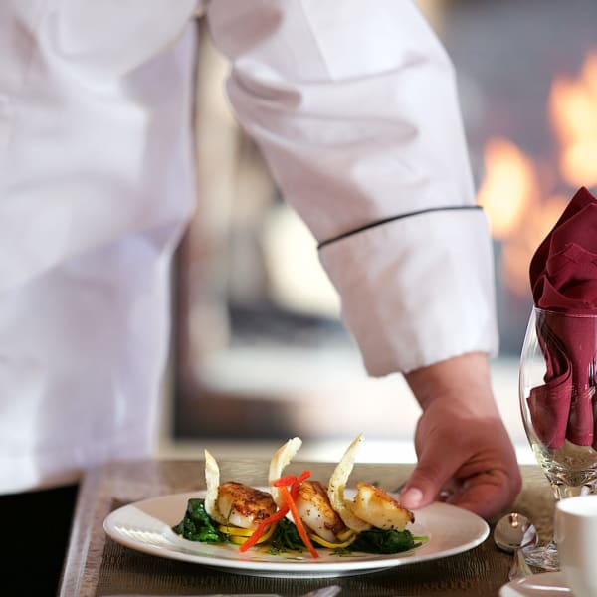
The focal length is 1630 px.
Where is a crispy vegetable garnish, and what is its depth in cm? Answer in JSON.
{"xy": [340, 487], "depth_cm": 115.4}
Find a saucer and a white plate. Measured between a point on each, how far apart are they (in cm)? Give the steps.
Saucer: at (537, 586), depth ≈ 101.3 cm
White plate: at (256, 563), depth ≈ 106.7 cm
Offset across the image ≈ 17.7 cm
Depth offset = 106.7 − 101.3 = 5.4 cm
Straight-line distance = √(offset across the image² + depth offset²) = √(17.7² + 5.4²) = 18.5 cm
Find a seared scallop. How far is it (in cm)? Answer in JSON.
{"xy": [318, 510], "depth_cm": 113.5}
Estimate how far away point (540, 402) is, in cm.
113.9
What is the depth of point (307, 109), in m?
1.497
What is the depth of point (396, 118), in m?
1.493
